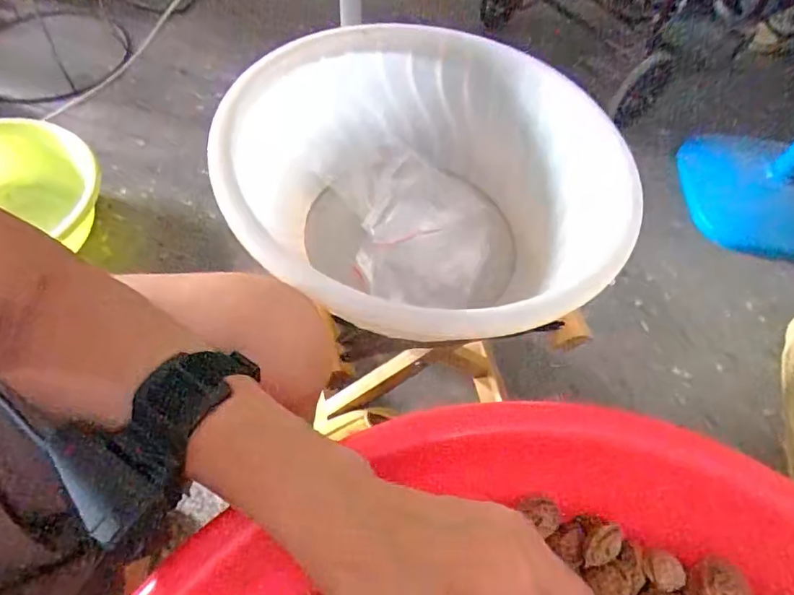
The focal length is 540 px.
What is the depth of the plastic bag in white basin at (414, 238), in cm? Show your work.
Edge pixels: (348, 205), (493, 205)
True size ≈ 15.1 cm
Apparent size = 493 − 348 = 145 px
Depth = focal length × true size ÷ apparent size = 540 × 15.1 ÷ 145 = 56.2 cm
